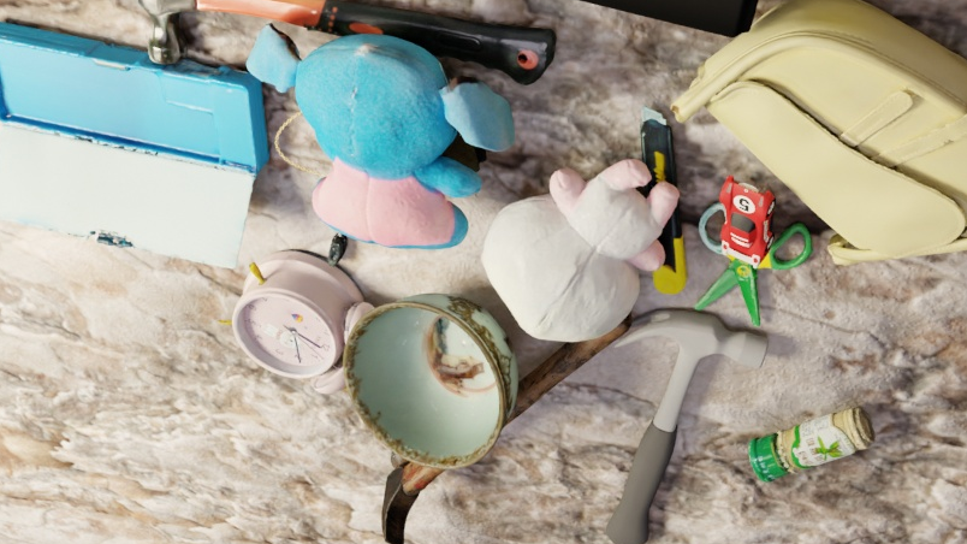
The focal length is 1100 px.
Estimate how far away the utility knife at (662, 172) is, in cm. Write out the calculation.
Opposite edges: (655, 110), (672, 294)
Actual size parallel to the image plane ≈ 14.9 cm
Apparent size = sqrt((672 - 655)^2 + (294 - 110)^2) = 185 px
Distance from the camera = focal length * actual size / apparent size = 1100 * 14.9 / 185 = 88.6 cm
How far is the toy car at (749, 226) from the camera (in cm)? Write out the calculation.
Opposite edges: (748, 184), (742, 261)
Actual size parallel to the image plane ≈ 5.9 cm
Apparent size = sqrt((748 - 742)^2 + (261 - 184)^2) = 77 px
Distance from the camera = focal length * actual size / apparent size = 1100 * 5.9 / 77 = 84.3 cm
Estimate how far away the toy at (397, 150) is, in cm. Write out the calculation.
Opposite edges: (267, 25), (458, 244)
Actual size parallel to the image plane ≈ 22.1 cm
Apparent size = sqrt((458 - 267)^2 + (244 - 25)^2) = 291 px
Distance from the camera = focal length * actual size / apparent size = 1100 * 22.1 / 291 = 83.5 cm
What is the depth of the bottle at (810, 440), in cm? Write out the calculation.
Opposite edges: (749, 462), (871, 423)
Actual size parallel to the image plane ≈ 11.4 cm
Apparent size = sqrt((871 - 749)^2 + (462 - 423)^2) = 128 px
Distance from the camera = focal length * actual size / apparent size = 1100 * 11.4 / 128 = 98.0 cm
